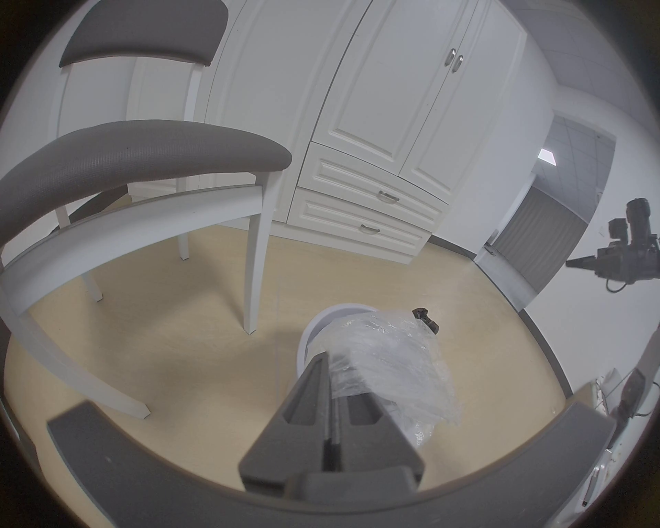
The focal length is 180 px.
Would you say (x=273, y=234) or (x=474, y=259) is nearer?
(x=273, y=234)

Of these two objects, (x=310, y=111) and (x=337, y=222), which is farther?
(x=337, y=222)

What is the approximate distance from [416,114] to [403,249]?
0.684 meters

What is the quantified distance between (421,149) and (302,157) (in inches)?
19.84

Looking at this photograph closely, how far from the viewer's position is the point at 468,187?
1.353 meters

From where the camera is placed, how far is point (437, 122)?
55.3cm

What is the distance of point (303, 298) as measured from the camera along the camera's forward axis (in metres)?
0.601

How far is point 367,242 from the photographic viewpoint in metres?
0.926

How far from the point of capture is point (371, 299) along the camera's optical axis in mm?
719

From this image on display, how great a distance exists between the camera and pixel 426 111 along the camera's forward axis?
20.62 inches

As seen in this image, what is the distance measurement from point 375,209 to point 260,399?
2.664 feet

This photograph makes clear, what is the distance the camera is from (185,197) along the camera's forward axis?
13.5 centimetres

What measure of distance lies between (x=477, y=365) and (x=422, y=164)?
95.9 cm

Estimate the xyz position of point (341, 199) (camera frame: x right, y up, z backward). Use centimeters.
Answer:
(4.8, 27.9, -74.0)

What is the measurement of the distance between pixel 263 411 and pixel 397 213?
0.902 meters

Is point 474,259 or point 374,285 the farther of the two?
point 474,259

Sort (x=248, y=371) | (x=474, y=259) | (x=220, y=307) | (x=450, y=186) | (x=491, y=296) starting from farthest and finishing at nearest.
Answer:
(x=474, y=259) → (x=491, y=296) → (x=450, y=186) → (x=220, y=307) → (x=248, y=371)

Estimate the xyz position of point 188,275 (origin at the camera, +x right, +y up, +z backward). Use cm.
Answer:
(-45.7, -3.6, -48.3)

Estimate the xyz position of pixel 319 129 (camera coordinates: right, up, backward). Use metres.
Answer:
(-0.038, 0.484, -0.544)

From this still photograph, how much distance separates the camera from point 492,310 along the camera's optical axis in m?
1.101

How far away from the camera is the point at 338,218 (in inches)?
31.67

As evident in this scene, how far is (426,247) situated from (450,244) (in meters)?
0.525

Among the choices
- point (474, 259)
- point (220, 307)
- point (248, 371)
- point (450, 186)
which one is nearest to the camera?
point (248, 371)
